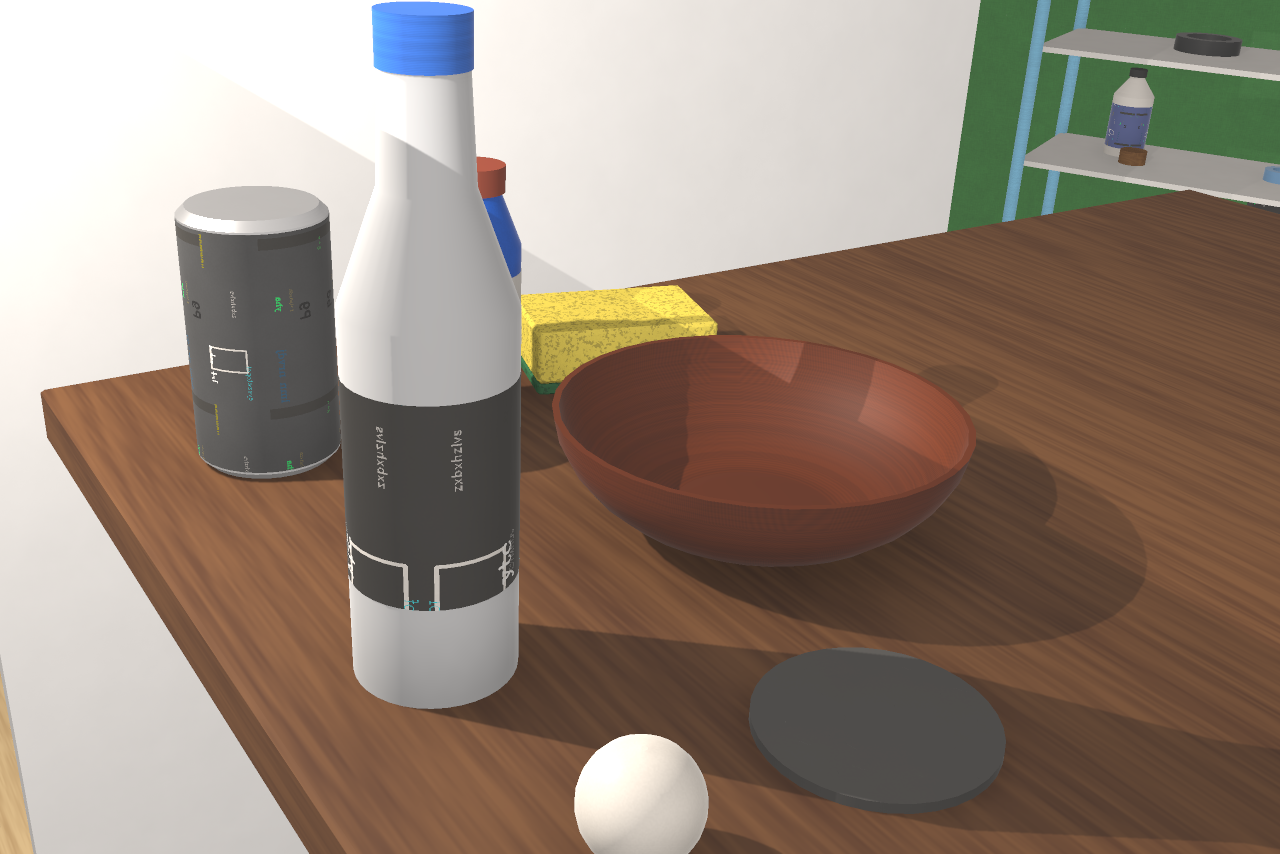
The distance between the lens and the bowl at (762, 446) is 65 cm.
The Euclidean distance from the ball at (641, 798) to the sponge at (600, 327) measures 38 cm.
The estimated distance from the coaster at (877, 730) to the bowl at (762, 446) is 22 cm.
